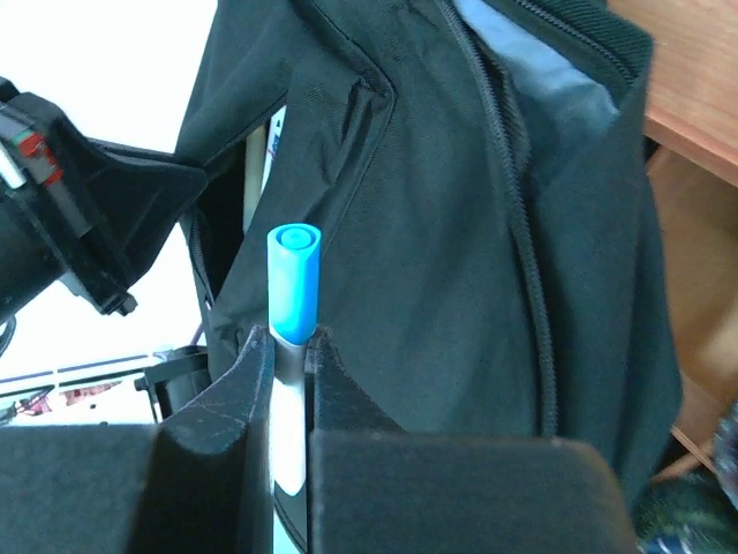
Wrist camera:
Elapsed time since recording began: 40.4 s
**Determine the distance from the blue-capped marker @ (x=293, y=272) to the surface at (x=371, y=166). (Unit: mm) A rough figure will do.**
133 millimeters

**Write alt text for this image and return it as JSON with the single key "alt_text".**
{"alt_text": "Gripper holding a white marker with a blue cap in front of a dark zippered bag"}

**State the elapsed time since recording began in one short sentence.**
The elapsed time is 40.4 s.

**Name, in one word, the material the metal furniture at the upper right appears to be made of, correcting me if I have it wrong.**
Wood

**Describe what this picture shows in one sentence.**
A black gripper holds a blue-capped white marker in front of a dark fabric bag with zippers, with wooden furniture to the right.

